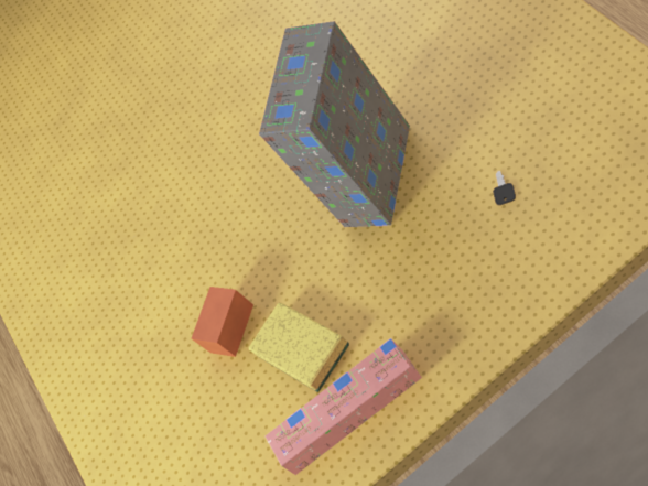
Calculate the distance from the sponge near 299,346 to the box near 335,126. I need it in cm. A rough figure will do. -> roughly 26 cm
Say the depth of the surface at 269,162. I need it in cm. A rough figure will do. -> roughly 154 cm
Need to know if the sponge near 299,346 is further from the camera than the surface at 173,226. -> no
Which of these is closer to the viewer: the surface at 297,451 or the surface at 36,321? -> the surface at 297,451
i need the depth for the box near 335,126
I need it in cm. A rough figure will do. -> roughly 128 cm
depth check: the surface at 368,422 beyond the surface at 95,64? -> no
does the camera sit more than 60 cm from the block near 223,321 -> yes
